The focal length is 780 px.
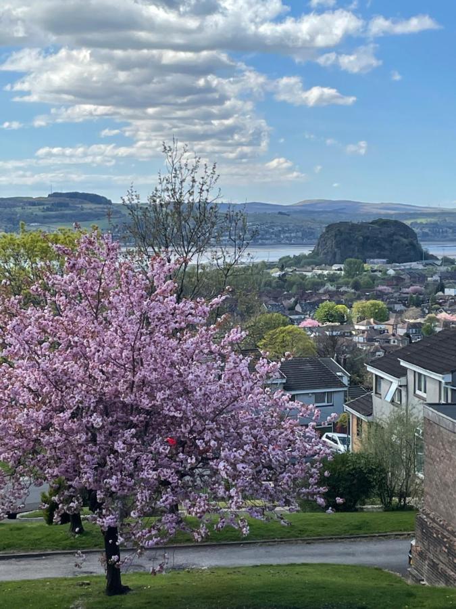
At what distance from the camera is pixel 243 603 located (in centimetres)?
1545

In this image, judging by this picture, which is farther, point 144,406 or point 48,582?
point 48,582

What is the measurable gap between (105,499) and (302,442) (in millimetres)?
3862

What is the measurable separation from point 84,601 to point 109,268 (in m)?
6.65

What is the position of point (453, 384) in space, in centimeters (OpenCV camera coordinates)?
(914, 324, 3153)

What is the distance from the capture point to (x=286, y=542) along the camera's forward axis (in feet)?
79.2

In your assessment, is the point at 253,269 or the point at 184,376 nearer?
the point at 184,376

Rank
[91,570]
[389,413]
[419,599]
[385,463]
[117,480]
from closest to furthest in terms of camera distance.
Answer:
[117,480] < [419,599] < [91,570] < [385,463] < [389,413]

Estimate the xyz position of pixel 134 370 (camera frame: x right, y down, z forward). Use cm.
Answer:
(-168, 118, 1391)

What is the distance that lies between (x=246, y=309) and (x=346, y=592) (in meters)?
25.0

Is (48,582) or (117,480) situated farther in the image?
(48,582)

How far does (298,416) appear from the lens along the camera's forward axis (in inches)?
612

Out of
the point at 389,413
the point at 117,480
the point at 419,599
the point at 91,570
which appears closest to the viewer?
the point at 117,480

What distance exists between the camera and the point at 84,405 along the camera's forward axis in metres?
13.4

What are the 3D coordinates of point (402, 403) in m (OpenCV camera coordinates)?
(8.09, 4.59, 36.12)

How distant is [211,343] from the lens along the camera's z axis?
1522 cm

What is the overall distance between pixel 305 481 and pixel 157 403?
12.5 meters

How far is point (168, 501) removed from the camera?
12773mm

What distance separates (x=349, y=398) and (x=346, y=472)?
1245 inches

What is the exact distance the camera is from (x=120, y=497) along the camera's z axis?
1352 cm

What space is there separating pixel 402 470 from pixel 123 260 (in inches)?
624

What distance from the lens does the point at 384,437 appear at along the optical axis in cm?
2934

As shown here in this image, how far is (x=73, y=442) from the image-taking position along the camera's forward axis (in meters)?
13.2
